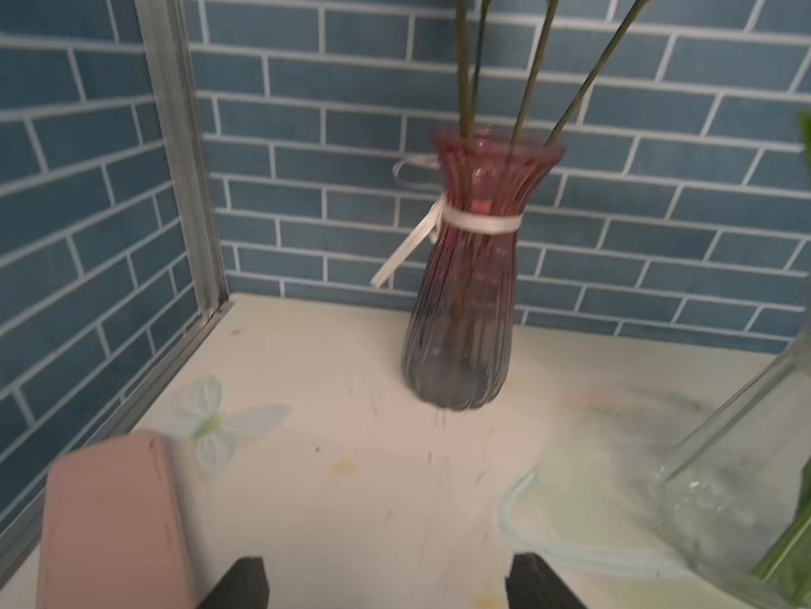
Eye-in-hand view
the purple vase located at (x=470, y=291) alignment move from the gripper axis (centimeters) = right: 7 and down: 3
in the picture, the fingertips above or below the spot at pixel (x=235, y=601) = above
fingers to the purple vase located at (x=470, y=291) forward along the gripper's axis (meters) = 0.24
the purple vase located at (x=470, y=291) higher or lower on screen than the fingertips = higher
